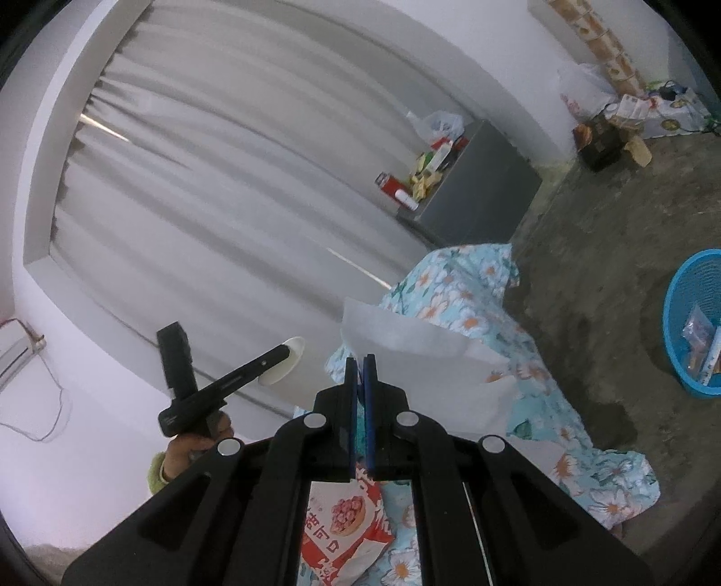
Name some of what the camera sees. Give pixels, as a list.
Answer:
- blue plastic basket [689, 316]
- thin white paper sheet [405, 343]

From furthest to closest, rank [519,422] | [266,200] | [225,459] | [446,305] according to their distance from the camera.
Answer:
[266,200], [446,305], [519,422], [225,459]

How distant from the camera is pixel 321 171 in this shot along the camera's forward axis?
1.094m

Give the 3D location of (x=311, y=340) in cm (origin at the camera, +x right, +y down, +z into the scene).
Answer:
(-24.4, 22.4, 145.5)

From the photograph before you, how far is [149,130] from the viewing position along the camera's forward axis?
89.1cm

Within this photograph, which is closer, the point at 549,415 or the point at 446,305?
the point at 549,415

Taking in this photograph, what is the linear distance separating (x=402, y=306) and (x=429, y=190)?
0.663 meters

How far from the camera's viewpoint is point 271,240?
1199mm

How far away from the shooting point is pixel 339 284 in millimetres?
1314

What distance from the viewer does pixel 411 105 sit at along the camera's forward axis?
3.583 ft

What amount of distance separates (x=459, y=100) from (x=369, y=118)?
0.460 m

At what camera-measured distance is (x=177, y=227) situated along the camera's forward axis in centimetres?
115.1

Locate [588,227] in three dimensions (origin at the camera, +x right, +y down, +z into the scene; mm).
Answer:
(790, -242, 675)

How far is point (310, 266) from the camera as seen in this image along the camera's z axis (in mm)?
1270

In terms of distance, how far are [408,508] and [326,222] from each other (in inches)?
44.43

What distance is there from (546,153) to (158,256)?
77.41 inches

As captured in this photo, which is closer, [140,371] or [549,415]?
[549,415]

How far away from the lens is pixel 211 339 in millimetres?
1387
